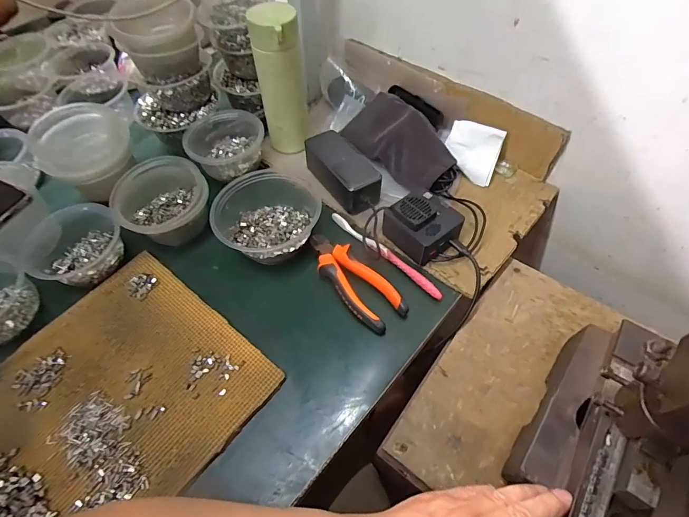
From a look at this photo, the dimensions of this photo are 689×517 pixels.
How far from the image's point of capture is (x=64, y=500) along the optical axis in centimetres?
34.2

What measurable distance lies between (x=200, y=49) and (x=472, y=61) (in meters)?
0.388

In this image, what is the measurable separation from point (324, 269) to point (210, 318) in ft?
0.484

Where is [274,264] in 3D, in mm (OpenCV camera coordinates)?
(-91, 8, 489)

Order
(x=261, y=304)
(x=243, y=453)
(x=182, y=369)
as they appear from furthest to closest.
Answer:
(x=261, y=304) → (x=182, y=369) → (x=243, y=453)

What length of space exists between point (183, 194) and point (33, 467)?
13.47 inches

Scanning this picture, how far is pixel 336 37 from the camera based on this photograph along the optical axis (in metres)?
0.660

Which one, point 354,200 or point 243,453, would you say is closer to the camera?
point 243,453

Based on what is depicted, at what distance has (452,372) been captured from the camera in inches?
16.74

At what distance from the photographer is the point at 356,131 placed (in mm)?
598

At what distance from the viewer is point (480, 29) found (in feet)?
1.615

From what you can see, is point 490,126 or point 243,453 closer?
point 243,453

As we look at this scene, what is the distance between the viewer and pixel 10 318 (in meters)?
0.437

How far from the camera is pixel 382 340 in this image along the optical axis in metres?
0.433

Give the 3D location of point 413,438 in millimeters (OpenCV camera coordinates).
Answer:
(71, 186, 389)

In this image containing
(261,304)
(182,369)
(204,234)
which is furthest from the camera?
(204,234)

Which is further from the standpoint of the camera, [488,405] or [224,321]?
[224,321]

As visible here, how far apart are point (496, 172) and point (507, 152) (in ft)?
0.120

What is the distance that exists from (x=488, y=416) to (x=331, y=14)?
2.119 feet

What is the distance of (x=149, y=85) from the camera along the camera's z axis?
1.763 feet

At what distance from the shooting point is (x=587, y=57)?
427 mm

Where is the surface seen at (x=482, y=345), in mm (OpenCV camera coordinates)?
(162, 102, 443)

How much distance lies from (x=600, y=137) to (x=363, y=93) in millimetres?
356
